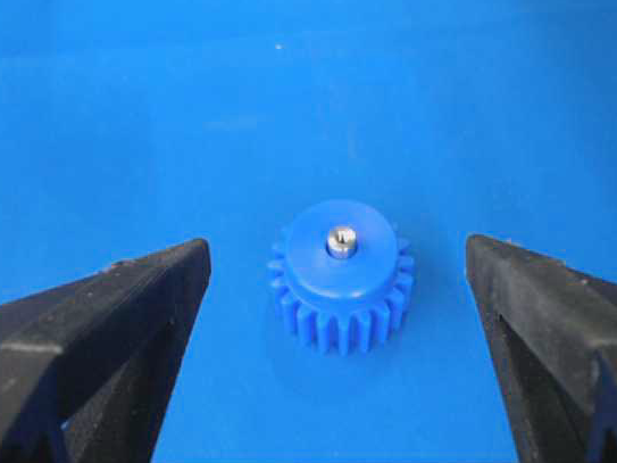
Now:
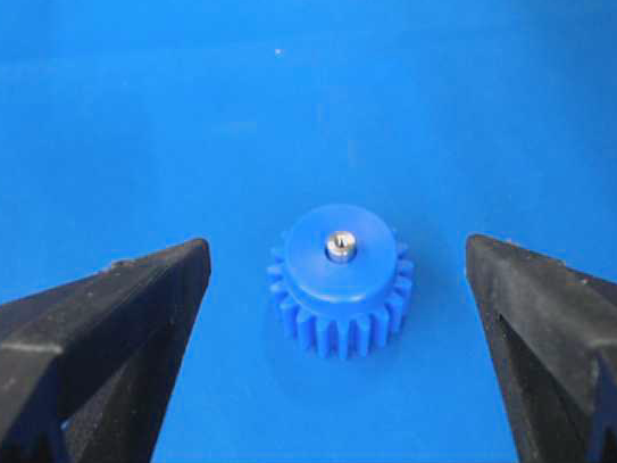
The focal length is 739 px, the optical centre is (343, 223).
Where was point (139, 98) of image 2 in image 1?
[138, 94]
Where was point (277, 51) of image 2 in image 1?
[278, 47]
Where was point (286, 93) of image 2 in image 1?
[286, 90]
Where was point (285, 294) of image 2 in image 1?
[286, 289]
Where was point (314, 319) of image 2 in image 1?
[314, 315]
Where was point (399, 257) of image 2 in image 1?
[400, 253]
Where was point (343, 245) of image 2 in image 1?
[344, 240]
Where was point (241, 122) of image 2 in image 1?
[241, 118]
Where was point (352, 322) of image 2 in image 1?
[353, 318]
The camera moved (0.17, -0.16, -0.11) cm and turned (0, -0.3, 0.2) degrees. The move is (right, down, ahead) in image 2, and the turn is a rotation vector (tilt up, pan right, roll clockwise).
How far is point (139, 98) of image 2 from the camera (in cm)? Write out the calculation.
In image 1: (138, 94)
Lens distortion: small
With the camera's turn undone = (138, 94) rotated by (0, 0.3, -0.2) degrees = (142, 95)
Parallax in x = 142 - 139 = 3 px, too small to triangulate
Estimated depth ≈ 41.8 cm
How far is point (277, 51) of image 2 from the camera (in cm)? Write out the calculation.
In image 1: (278, 47)
Lens distortion: small
With the camera's turn undone = (278, 47) rotated by (0, 0.3, -0.2) degrees = (281, 47)
Parallax in x = 281 - 277 = 4 px, too small to triangulate
Estimated depth ≈ 43.9 cm
